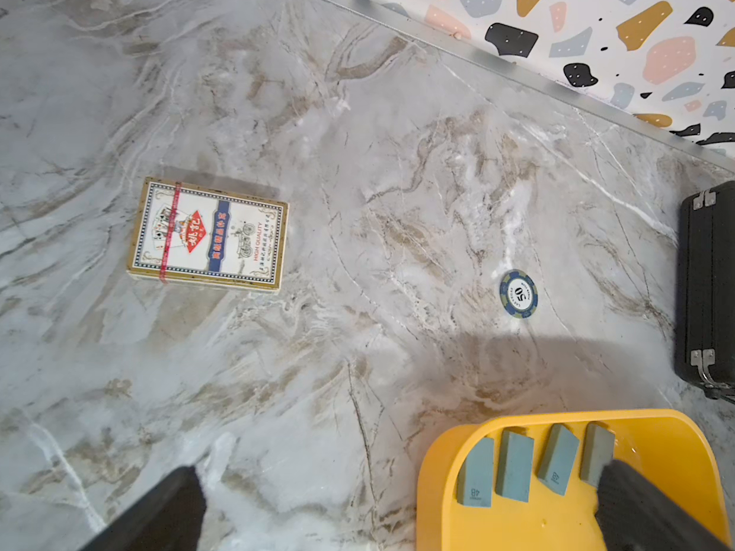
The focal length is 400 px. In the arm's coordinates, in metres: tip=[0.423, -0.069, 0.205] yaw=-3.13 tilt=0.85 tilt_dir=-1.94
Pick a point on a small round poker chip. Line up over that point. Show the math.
Small round poker chip: at (515, 289)
Spot straight below the gripper: (288, 424)
Offset right in the picture ≈ 0.188 m
Offset up in the picture ≈ 0.099 m
Picture right, in the arm's axes = (cos(yaw), sin(yaw)) = (cos(-3.13), sin(-3.13)) = (-1.000, -0.012)
Picture up, in the arm's axes = (-sin(yaw), cos(yaw)) = (0.012, -1.000)
Move = offset right × picture right + offset up × picture up = 0.188 × (-1.000, -0.012) + 0.099 × (0.012, -1.000) = (-0.187, -0.101) m
Target = tip + move = (0.423, -0.069) + (-0.187, -0.101) = (0.236, -0.170) m
Distance to move = √((-0.187)² + (-0.101)²) = 0.213 m
Lined up before moving (within 0.02 m)? 0.213 ≥ 0.02, so no
